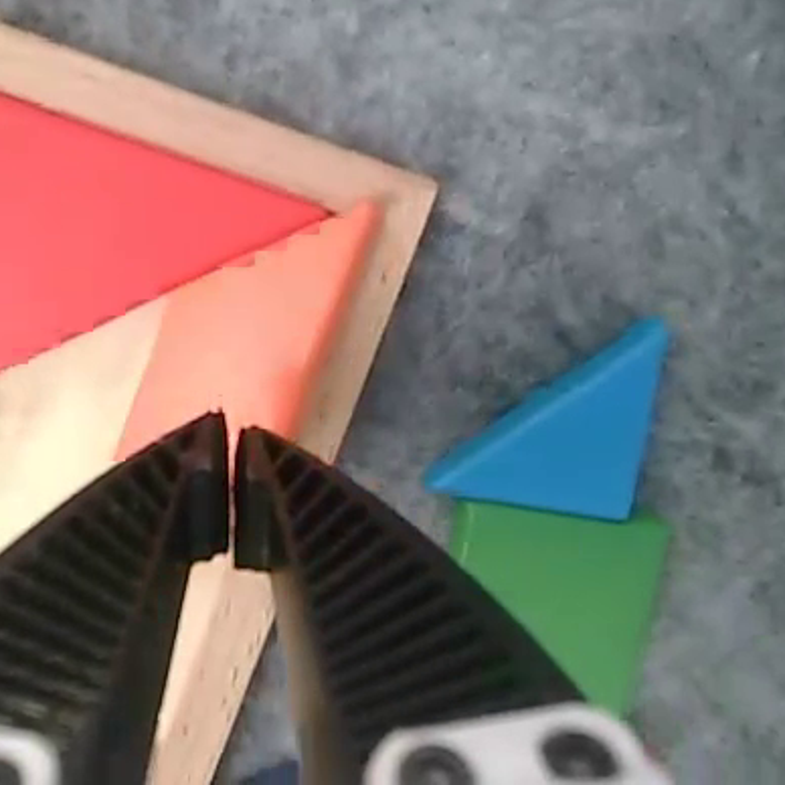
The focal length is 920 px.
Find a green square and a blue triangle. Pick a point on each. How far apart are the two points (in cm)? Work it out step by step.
Green square: at (561, 591), depth ≈ 15.7 cm
Blue triangle: at (561, 431), depth ≈ 15.1 cm
Offset in the image plane ≈ 2.8 cm
Depth offset = 15.7 − 15.1 = 0.6 cm
Distance = √(offset in the image plane² + depth offset²) = √(2.8² + 0.6²) = 2.9 cm
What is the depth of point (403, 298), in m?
0.155
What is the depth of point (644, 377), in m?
0.150
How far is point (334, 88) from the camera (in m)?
0.149
